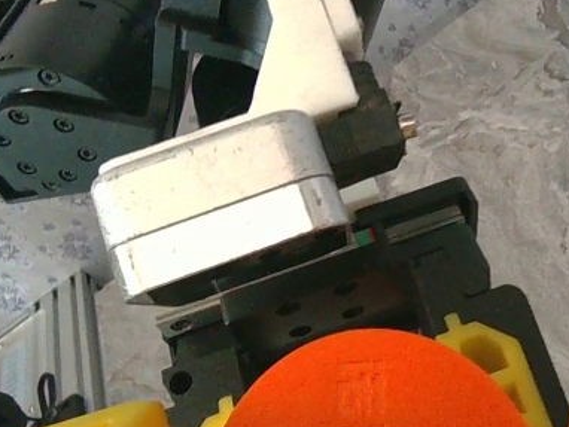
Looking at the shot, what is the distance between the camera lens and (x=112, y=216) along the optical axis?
103 mm

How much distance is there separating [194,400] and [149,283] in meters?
0.061

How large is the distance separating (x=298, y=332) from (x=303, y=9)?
90mm

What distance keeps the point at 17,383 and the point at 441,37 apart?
683 mm

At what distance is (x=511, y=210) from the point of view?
0.509 m

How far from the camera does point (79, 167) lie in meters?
0.208

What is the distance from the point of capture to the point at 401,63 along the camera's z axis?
2.434 ft

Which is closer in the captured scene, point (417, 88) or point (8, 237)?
point (417, 88)

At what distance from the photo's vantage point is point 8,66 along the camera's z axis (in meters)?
0.186

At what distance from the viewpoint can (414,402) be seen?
3.27 inches

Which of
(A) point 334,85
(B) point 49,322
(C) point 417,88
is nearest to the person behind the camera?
(A) point 334,85

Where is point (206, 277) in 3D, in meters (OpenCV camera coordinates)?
(-0.014, 0.011, 0.107)

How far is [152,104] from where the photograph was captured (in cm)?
19.2

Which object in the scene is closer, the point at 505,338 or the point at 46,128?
the point at 505,338

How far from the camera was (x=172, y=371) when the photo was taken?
15.6cm

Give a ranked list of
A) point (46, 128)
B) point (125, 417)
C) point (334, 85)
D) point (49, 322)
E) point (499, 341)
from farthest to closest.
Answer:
1. point (49, 322)
2. point (46, 128)
3. point (499, 341)
4. point (334, 85)
5. point (125, 417)

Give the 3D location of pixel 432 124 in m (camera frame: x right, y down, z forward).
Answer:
(0.166, -0.101, 0.638)

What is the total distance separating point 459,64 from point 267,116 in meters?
0.635

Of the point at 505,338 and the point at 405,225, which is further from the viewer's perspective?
the point at 405,225

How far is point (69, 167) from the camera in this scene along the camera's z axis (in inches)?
8.24

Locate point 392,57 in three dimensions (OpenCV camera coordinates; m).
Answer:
(0.154, -0.223, 0.814)

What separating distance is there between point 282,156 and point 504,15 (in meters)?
0.691

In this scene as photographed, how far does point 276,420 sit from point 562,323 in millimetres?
399
